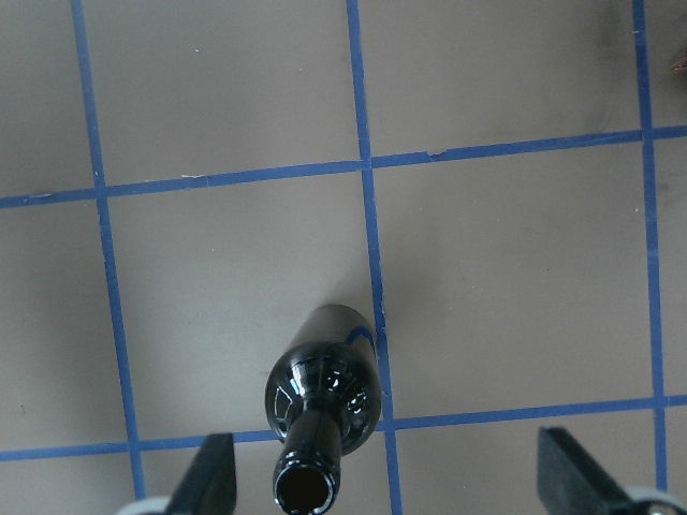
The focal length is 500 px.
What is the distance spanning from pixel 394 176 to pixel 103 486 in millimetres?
400

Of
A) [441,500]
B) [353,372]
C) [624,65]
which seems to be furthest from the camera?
[441,500]

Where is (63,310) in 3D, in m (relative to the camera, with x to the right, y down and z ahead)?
(-0.264, 0.052, 0.458)

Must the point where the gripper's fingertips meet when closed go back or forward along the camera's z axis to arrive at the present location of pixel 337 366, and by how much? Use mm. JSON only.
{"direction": "forward", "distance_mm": 135}

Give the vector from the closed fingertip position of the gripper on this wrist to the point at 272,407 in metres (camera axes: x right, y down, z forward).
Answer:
(-0.056, 0.030, 0.132)

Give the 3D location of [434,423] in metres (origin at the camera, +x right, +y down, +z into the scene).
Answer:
(0.078, 0.155, 0.455)

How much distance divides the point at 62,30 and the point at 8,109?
0.087 metres

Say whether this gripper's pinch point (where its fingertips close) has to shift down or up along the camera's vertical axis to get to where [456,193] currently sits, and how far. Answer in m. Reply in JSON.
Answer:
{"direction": "up", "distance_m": 0.113}

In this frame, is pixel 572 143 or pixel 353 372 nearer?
pixel 353 372

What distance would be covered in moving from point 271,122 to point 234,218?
9.1cm

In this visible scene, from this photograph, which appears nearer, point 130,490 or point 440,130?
point 440,130

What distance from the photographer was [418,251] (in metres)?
0.443

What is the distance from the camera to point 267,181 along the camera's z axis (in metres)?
0.442

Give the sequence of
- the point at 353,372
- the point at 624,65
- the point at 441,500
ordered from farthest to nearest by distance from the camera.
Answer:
the point at 441,500, the point at 624,65, the point at 353,372

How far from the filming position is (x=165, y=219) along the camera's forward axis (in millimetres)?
448

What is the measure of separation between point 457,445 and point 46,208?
1.424 feet

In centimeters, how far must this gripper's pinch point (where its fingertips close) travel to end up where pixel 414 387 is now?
30.4

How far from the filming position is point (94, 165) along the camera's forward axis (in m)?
0.446

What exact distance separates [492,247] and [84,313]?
1.236ft

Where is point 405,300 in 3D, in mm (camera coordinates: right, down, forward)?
(50, 42, 447)

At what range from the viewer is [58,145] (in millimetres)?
445

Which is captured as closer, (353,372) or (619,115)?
(353,372)

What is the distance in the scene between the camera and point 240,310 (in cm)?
45.3

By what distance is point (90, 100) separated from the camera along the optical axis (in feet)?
1.446

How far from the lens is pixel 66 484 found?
0.471 m

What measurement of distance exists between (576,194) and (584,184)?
1.1 cm

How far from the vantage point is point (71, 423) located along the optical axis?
0.466m
